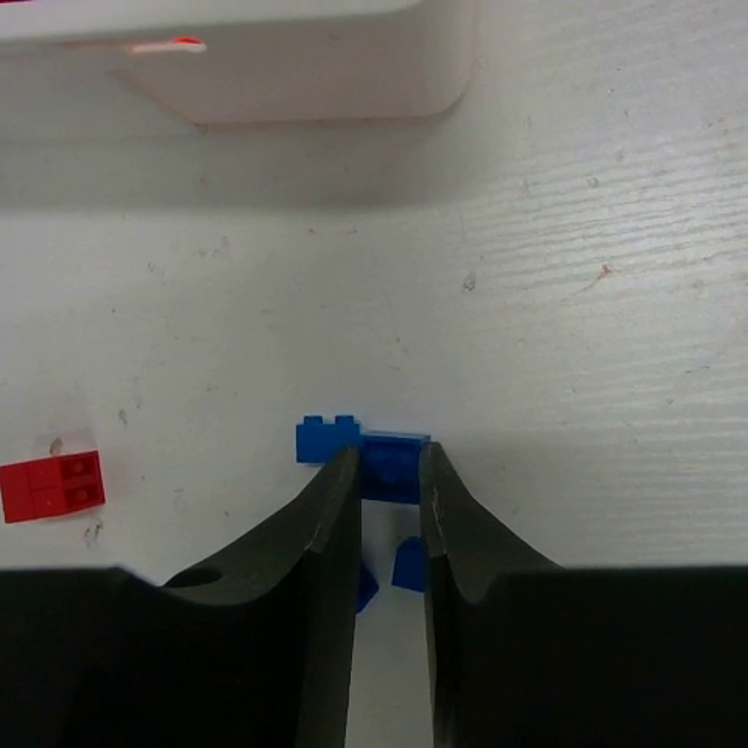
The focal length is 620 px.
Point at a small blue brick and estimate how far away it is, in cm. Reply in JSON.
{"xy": [409, 560], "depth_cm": 15.1}
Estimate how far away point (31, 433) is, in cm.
18.1
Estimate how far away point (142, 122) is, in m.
0.161
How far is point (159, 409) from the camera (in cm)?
17.2
